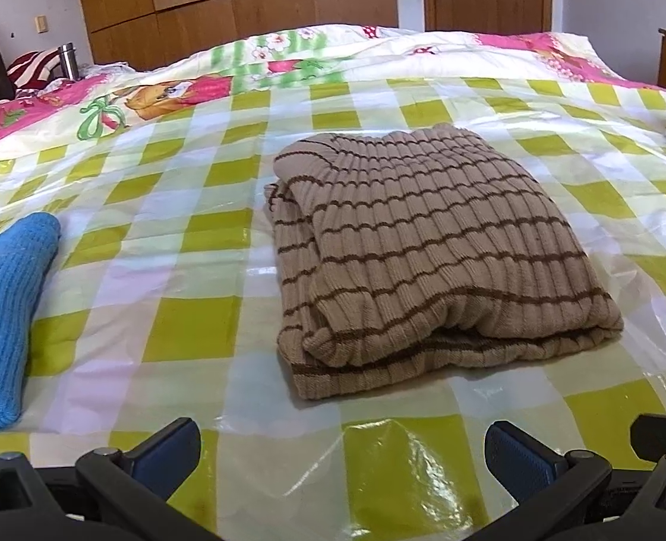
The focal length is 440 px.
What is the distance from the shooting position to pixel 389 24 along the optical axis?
2084mm

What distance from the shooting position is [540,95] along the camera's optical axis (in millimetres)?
567

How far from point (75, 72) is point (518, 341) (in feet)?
5.851

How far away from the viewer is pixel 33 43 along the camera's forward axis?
1464mm

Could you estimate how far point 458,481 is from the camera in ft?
0.524

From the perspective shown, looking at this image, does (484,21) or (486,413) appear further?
(484,21)

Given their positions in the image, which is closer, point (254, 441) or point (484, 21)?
point (254, 441)

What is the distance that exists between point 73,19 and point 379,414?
252.9 centimetres

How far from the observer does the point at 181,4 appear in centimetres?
189.7

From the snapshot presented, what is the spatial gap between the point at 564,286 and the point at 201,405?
0.657 ft

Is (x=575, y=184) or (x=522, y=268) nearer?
(x=522, y=268)

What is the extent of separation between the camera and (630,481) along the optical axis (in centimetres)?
7.3

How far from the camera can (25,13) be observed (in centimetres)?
136.2

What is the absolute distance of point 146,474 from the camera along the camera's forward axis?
0.317 feet

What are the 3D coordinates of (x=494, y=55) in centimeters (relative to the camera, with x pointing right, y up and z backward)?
(26.9, 37.4, -66.1)

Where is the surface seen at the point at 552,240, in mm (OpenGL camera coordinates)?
(128, 20, -237)

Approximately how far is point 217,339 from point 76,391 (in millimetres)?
89

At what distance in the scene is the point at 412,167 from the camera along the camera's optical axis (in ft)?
1.037

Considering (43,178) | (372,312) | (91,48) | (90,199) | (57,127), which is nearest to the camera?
(372,312)

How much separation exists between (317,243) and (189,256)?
0.374ft

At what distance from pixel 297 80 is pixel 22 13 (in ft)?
5.660

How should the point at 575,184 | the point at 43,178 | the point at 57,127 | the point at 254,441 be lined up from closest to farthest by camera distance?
the point at 254,441
the point at 575,184
the point at 43,178
the point at 57,127

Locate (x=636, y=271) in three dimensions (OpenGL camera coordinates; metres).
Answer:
(0.208, 0.005, -0.254)
